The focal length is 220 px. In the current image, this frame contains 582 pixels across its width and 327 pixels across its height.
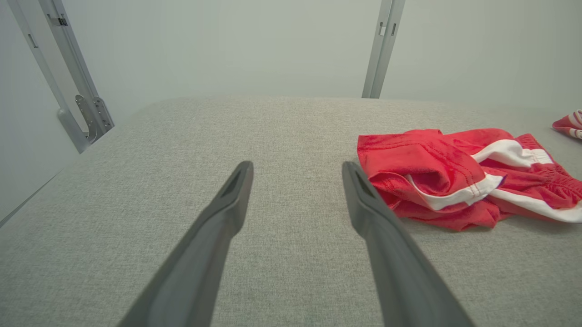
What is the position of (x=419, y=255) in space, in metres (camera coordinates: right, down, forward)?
(0.038, 0.029, 0.065)

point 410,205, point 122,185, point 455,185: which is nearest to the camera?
point 455,185

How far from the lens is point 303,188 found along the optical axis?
0.791ft

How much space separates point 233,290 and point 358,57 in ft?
2.36

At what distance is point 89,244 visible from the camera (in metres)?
0.18

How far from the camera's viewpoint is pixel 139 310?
5.1 centimetres

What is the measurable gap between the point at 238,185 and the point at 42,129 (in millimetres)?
779

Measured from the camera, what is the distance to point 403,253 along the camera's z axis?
6.6 cm

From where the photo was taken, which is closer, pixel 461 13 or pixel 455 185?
pixel 455 185

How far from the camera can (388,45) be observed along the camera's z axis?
2.202 ft

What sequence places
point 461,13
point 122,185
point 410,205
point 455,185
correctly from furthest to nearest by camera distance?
point 461,13
point 122,185
point 410,205
point 455,185

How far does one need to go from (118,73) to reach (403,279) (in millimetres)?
871

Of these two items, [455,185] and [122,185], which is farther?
[122,185]

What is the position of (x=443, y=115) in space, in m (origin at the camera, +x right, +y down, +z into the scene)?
(0.279, -0.079, 0.402)

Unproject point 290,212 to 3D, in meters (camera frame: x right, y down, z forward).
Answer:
(0.000, 0.053, 0.218)

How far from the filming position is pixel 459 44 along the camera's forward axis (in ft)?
2.22

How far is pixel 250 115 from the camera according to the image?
37.0 centimetres

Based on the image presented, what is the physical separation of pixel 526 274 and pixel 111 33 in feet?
3.04

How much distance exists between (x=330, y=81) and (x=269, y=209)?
616mm

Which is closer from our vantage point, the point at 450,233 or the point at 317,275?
the point at 317,275

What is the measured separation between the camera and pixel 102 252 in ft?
0.59

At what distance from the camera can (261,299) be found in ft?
0.54

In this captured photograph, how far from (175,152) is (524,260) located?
15.09 inches
